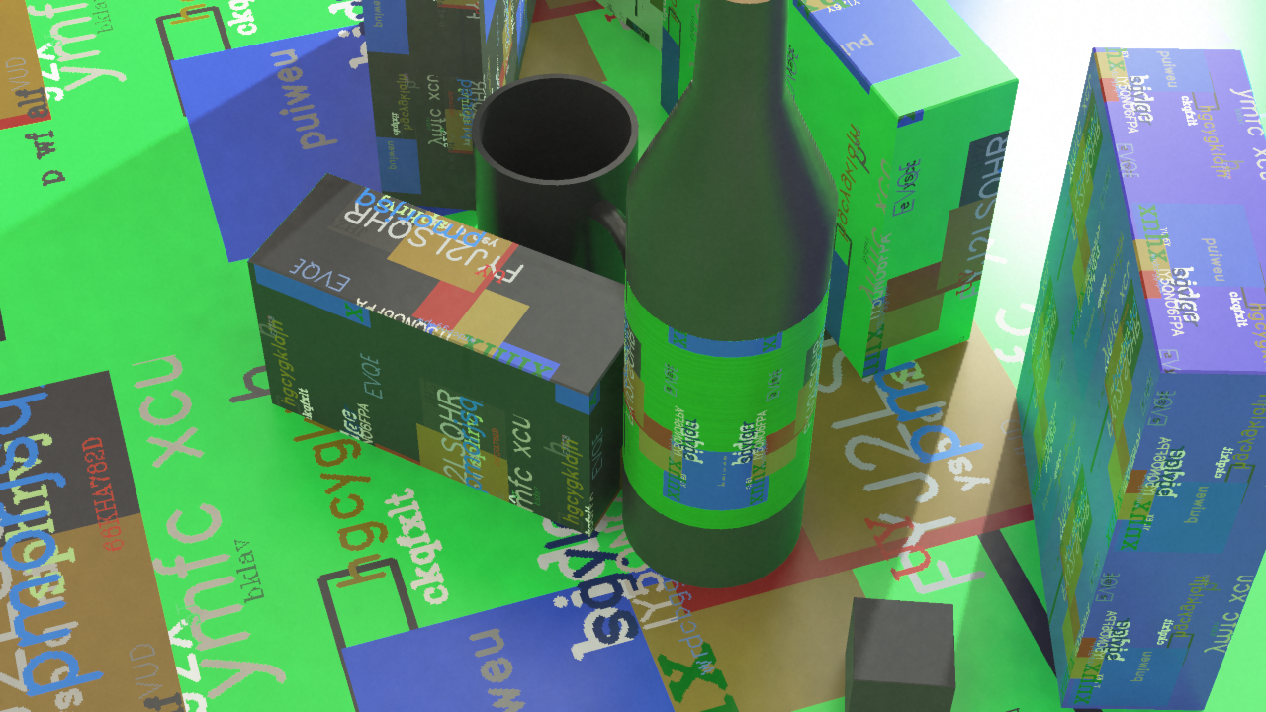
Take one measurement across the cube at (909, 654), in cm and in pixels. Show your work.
Physical size ~ 4.1 cm
Opposite edges: (846, 654), (953, 654)
Size in the image = 953 - 846 = 107 px
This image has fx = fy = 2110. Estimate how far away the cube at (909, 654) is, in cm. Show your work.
Distance from the camera = focal length * physical size / size in the image = 2110 * 4.1 / 107 = 80.9 cm
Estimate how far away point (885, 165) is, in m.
0.854
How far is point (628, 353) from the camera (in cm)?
80.1
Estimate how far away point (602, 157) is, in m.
0.952
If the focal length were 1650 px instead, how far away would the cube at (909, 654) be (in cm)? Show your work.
Distance from the camera = focal length * physical size / size in the image = 1650 * 4.1 / 107 = 63.2 cm
